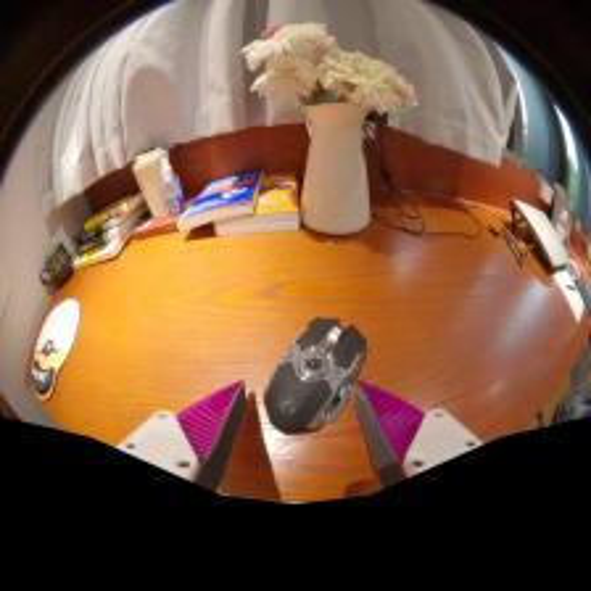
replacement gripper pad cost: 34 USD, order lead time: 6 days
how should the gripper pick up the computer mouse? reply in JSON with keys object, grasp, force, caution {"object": "computer mouse", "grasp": "close the jaws on its two long sides", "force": "light to moderate", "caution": "avoid pressing the buttons or scroll wheel"}
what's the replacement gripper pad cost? The replacement gripper pad costs 34 USD.
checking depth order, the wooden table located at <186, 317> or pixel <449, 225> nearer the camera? the wooden table located at <186, 317>
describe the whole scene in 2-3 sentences A wide-angle wrist view shows a wooden desk against a pale curtain, with two gripper jaws with purple pads reaching in from the bottom. A dark computer mouse lies between the jaws. Behind it are a white vase of pale flowers, several books, a small bottle and some loose cables.
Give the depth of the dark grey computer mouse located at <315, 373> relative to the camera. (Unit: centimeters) around 17.7 cm
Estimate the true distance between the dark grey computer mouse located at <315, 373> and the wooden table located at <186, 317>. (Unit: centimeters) around 18.6 cm
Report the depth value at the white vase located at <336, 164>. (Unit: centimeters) around 30.3 cm
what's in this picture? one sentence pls A gripper's view of a wooden desk with a computer mouse between the jaws and a vase of flowers, books and some small items further back.
